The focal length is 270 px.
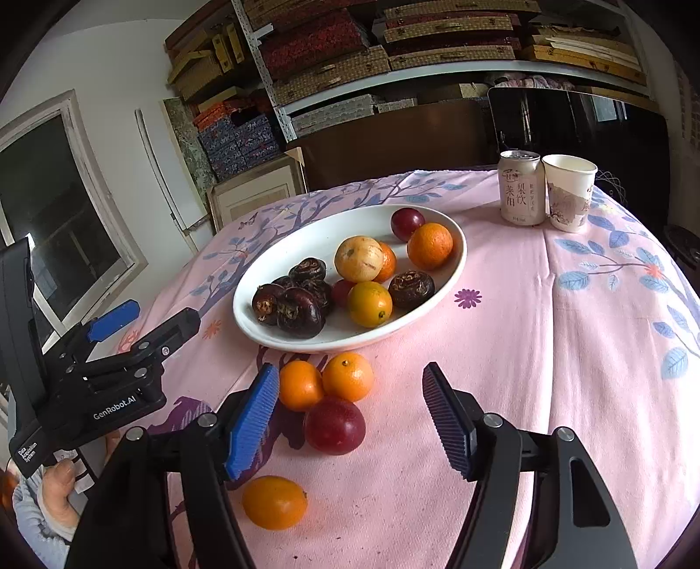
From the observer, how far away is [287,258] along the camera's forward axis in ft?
1.186

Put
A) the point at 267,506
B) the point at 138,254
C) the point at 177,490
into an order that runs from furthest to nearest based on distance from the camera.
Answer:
the point at 138,254
the point at 177,490
the point at 267,506

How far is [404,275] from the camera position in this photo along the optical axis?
23.0 centimetres

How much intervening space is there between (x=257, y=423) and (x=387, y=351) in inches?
5.58

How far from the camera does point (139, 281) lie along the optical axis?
41.35 inches

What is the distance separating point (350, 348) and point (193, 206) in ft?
5.181

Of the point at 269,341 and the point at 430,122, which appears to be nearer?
the point at 269,341

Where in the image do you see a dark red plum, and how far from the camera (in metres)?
(335, 425), 0.144 metres

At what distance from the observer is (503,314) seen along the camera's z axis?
0.661 feet

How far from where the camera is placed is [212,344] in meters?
0.291

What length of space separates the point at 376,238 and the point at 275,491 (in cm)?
30.8

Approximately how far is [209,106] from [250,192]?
68.0 centimetres

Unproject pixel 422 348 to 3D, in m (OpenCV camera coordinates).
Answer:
(0.056, 0.039, 0.206)

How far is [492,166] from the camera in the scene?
489mm

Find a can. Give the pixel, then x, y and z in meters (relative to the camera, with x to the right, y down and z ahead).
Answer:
[521,188], at (0.203, -0.132, 0.258)

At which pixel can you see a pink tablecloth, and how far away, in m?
(547,350), 0.159 m

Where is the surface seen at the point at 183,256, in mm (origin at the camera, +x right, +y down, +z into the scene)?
(-950, -238, 1305)

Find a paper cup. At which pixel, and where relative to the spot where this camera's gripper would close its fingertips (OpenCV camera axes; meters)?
[569, 193], offset (0.245, -0.156, 0.084)

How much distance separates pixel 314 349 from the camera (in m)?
0.190

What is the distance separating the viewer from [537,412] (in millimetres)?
130

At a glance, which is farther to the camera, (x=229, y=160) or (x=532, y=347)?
(x=229, y=160)
